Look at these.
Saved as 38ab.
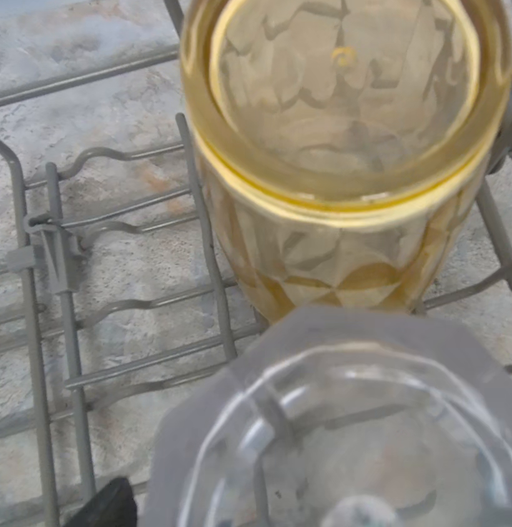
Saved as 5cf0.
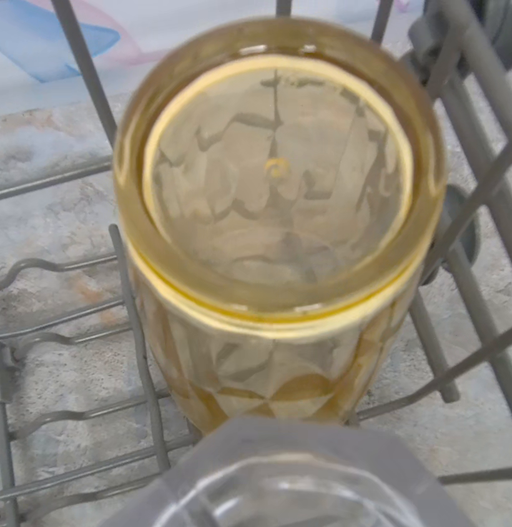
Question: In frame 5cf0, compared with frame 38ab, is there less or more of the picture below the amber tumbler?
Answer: less

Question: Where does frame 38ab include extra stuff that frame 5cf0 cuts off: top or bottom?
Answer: bottom

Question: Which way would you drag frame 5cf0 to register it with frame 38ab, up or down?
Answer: up

